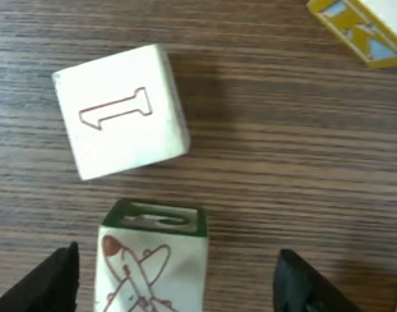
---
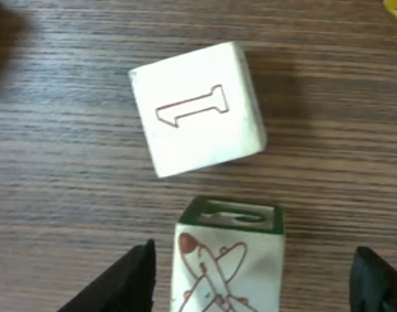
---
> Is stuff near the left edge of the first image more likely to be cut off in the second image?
No.
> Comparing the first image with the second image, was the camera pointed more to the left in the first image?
No.
